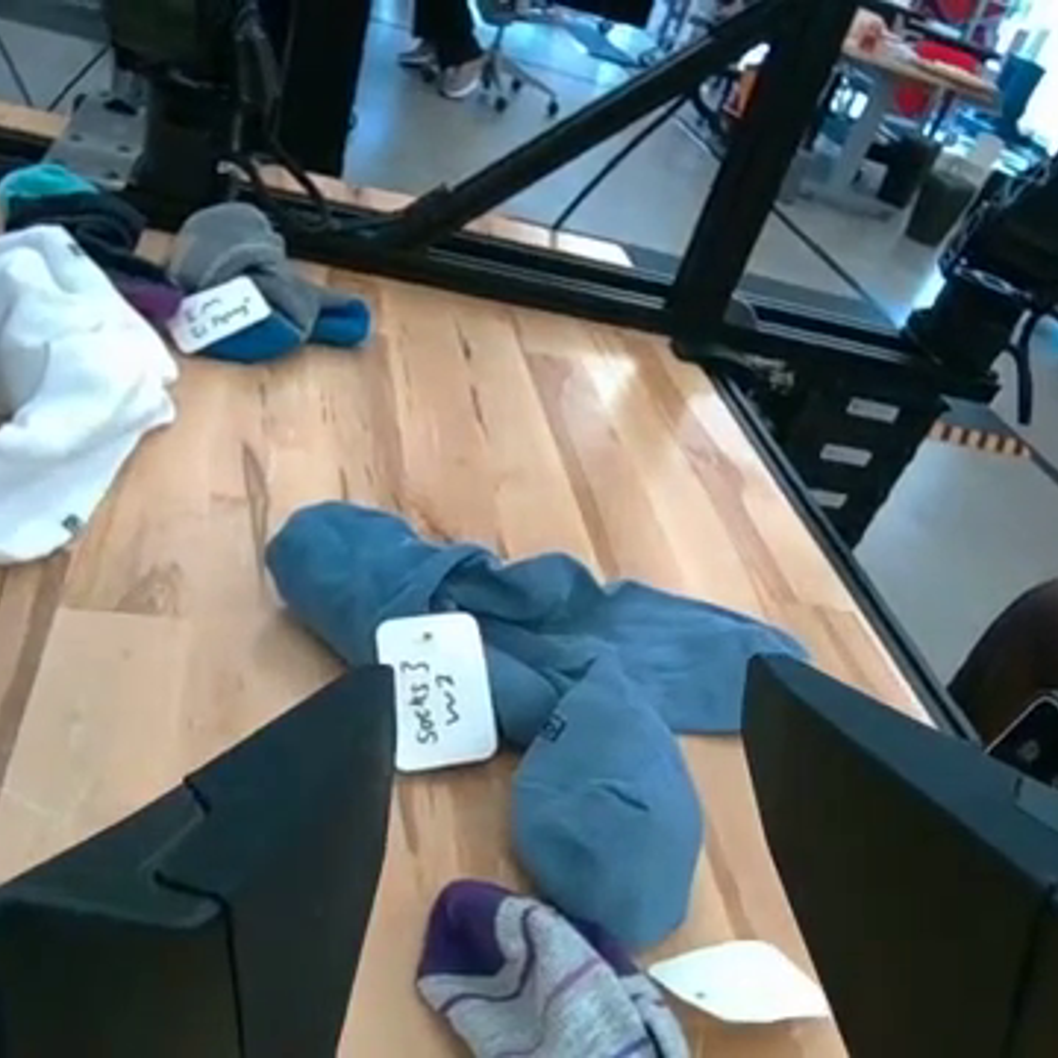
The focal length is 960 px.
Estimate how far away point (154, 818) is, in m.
0.067
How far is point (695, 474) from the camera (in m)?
0.543
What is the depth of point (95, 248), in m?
0.494
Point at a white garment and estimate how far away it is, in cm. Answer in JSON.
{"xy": [54, 351], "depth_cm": 38.3}
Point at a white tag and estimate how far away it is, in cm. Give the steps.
Pixel: (445, 733)
Edge pixels: (424, 617), (450, 765)
Size in the image = √((450 − 424)² + (765 − 617)²) = 150 px
Real size ≈ 4.9 cm
Distance from the camera = focal length × real size / size in the image = 960 × 4.9 / 150 = 31.4 cm
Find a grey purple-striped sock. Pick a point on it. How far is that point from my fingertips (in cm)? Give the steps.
Where the fingertips would meet: pixel (584, 705), depth ≈ 11.0 cm
Grey purple-striped sock: pixel (542, 994), depth ≈ 23.2 cm
Ahead = object depth − fingertip depth = 23.2 − 11.0 = 12.2 cm
Right of the fingertips ≈ 0.1 cm
Down from the fingertips ≈ 9.3 cm
Total distance = √(ahead² + right² + down²) = √(12.2² + 0.1² + 9.3²) = 15.3 cm
